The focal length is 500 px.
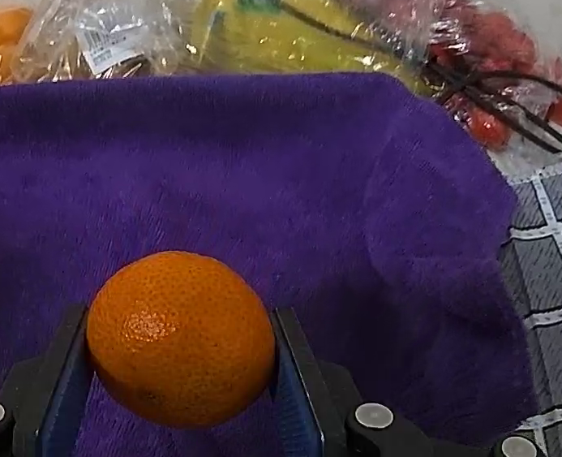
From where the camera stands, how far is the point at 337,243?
19.6 centimetres

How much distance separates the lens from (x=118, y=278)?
4.14 inches

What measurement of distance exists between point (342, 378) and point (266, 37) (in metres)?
0.20

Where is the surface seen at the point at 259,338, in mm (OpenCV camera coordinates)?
(-4, 23, 104)

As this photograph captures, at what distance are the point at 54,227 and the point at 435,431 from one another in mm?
165

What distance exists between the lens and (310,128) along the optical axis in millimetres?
217

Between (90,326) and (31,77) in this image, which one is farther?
(31,77)

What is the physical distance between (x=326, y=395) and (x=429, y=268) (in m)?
0.07

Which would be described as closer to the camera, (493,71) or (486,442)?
(486,442)

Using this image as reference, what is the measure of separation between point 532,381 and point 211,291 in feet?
0.25

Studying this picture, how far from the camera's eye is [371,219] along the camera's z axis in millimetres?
187

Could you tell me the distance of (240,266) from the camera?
0.19 meters

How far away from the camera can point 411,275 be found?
15.0 cm

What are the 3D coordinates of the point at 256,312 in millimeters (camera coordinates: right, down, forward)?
(-5, 18, 107)

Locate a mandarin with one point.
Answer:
(181, 339)

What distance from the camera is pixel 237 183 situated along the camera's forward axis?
21.5cm

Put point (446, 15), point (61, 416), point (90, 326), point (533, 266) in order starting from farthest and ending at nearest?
1. point (446, 15)
2. point (533, 266)
3. point (90, 326)
4. point (61, 416)

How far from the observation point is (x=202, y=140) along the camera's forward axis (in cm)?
22.1
